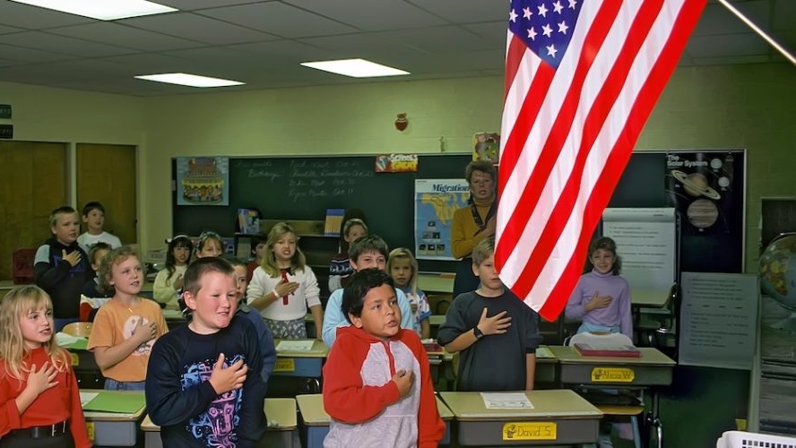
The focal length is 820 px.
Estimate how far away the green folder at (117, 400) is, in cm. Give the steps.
Edges: (83, 403), (145, 404)
Physical size ≈ 24.3 cm
Size in the image = sqrt((145 - 83)^2 + (404 - 403)^2) = 62 px
Distance = focal length * physical size / size in the image = 820 * 24.3 / 62 = 321.4 cm
